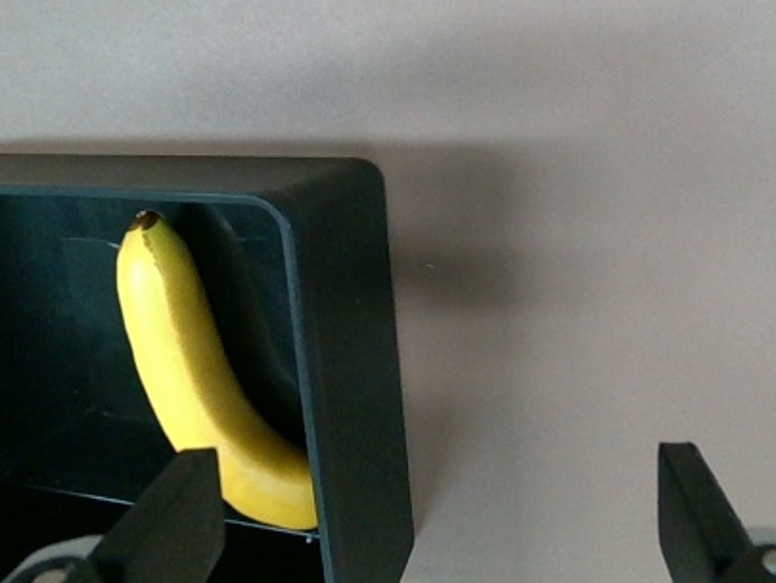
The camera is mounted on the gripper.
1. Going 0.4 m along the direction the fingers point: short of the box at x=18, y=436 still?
no
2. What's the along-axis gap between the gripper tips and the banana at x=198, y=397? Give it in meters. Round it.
roughly 0.20 m
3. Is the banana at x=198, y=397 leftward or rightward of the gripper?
left
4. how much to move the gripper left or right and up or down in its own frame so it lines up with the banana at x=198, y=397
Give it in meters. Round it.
left 0.13 m, then down 0.07 m
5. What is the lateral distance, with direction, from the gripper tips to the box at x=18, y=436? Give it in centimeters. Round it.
left 28 cm
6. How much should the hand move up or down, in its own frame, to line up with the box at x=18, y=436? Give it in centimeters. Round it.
down 13 cm
